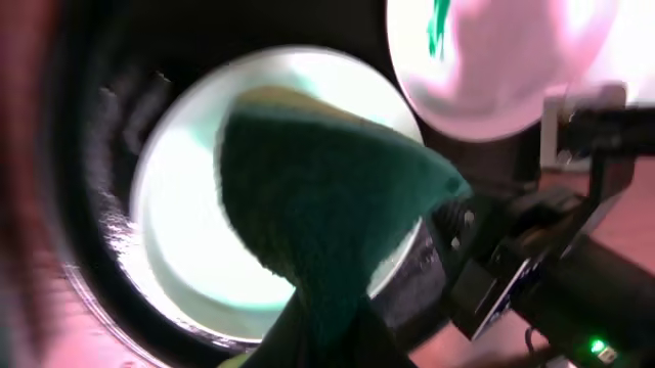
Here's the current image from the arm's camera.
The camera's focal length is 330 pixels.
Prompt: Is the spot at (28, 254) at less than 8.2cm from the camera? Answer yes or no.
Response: no

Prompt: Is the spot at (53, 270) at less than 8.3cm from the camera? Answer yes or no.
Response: no

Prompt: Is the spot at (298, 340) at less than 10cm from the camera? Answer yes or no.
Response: yes

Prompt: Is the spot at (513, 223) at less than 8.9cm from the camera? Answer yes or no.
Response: no

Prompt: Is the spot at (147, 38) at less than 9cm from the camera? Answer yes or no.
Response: no

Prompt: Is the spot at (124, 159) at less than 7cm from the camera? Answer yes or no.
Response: no

